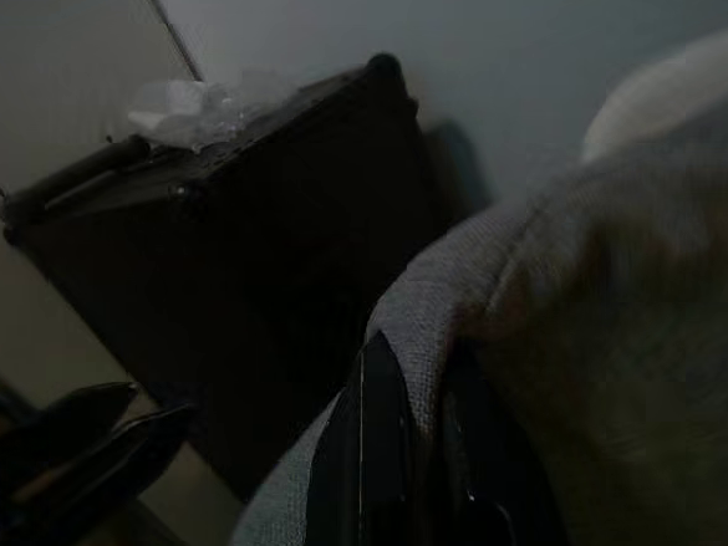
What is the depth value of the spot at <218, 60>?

~85.1 centimeters

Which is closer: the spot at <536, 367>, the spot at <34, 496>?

the spot at <536, 367>

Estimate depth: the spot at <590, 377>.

~9.8 centimeters

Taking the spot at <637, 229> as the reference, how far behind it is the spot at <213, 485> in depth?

~84.0 centimeters

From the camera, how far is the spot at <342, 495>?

~6.7 centimeters

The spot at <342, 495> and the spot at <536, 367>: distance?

~5.0 centimeters

